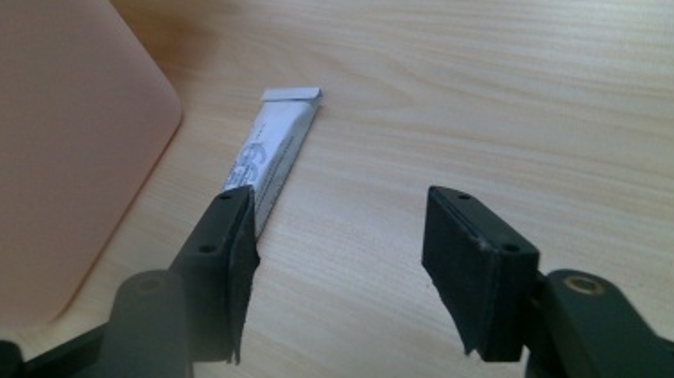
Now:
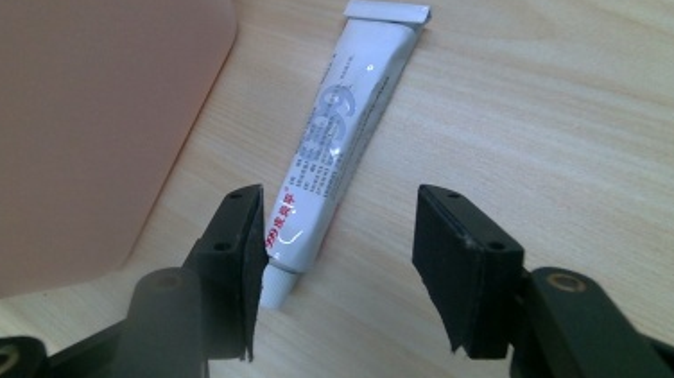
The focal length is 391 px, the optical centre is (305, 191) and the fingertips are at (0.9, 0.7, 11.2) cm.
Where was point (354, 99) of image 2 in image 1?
[265, 151]
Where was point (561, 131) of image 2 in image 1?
[426, 167]
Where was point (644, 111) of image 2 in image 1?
[482, 148]
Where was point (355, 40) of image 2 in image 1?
[268, 114]
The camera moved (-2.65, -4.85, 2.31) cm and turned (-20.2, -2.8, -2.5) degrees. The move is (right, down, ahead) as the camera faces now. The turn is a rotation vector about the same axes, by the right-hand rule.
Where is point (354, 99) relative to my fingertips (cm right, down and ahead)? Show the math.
Match in image 1: (265, 151)
Lens distortion: small
Corrected for the turn = (265, 151) rotated by (20.2, 2.8, 2.5) degrees = (286, -1)
Disparity in y = -1 - 99 = -100 px
Pixels from centre = -1 - 191 = -192 px
Depth = (focal length * move down - pixels from centre * move ahead) / disparity = (391 * (-4.85) - (-192) * 2.31) / (-100) = (-1896.35 - (-443.52)) / (-100) = -1452.83 / (-100) = 14.5 cm
Right of the camera = (x - centre x) * depth / focal length = (354 - 305) * 14.5 / 391 = 1.8 cm
Down from the camera = (y - centre y) * depth / focal length = (99 - 191) * 14.5 / 391 = -3.4 cm
Offset = (right, down, depth) - fingertips = (1.8, -3.4, 14.5) - (0.9, 0.7, 11.2) = (0.9, -4.1, 3.3) cm
Between the fingers? no
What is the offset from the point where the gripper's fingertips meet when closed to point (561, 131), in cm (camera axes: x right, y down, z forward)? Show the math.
Match in image 1: (426, 167)
Lens distortion: small
Corrected for the turn = (426, 167) rotated by (20.2, 2.8, 2.5) degrees = (464, 24)
Disparity in y = 24 - 131 = -107 px
Pixels from centre = 24 - 191 = -167 px
Depth = (focal length * move down - pixels from centre * move ahead) / disparity = (391 * (-4.85) - (-167) * 2.31) / (-107) = (-1896.35 - (-385.77)) / (-107) = -1510.58 / (-107) = 14.1 cm
Right of the camera = (x - centre x) * depth / focal length = (561 - 305) * 14.1 / 391 = 9.2 cm
Down from the camera = (y - centre y) * depth / focal length = (131 - 191) * 14.1 / 391 = -2.2 cm
Offset = (right, down, depth) - fingertips = (9.2, -2.2, 14.1) - (0.9, 0.7, 11.2) = (8.3, -2.9, 2.9) cm
Between the fingers? no
